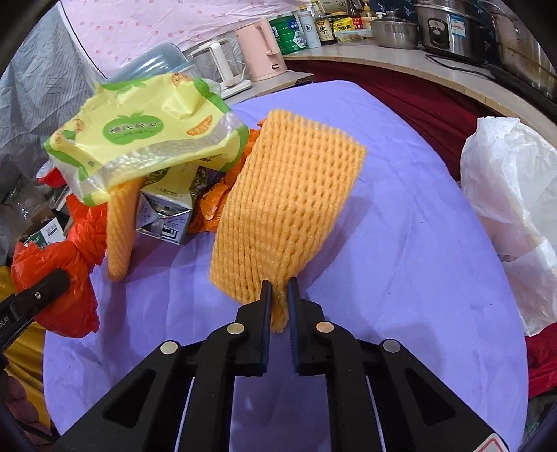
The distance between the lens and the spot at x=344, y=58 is 42.1 cm.
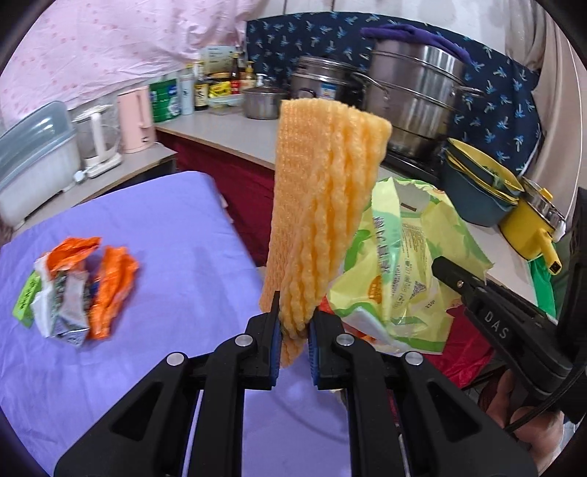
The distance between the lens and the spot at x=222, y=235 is 35.4 cm.
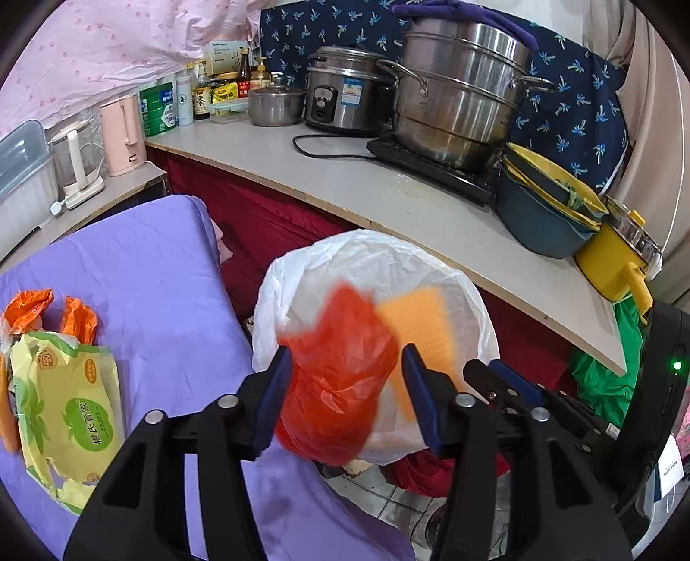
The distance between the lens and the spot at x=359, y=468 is 35.5 cm.
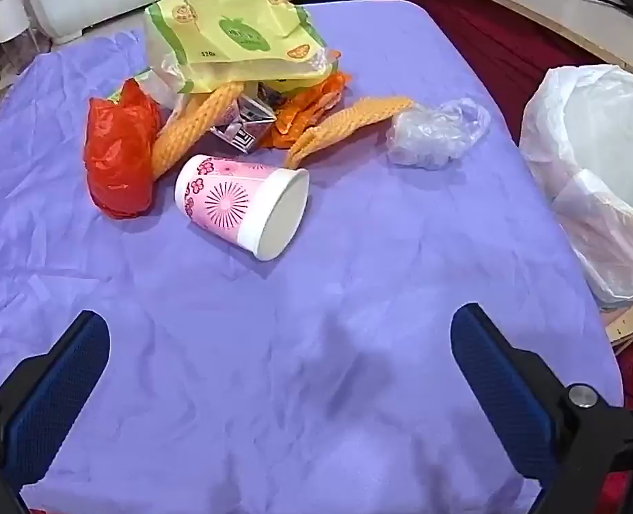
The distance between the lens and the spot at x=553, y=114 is 33.7 cm.
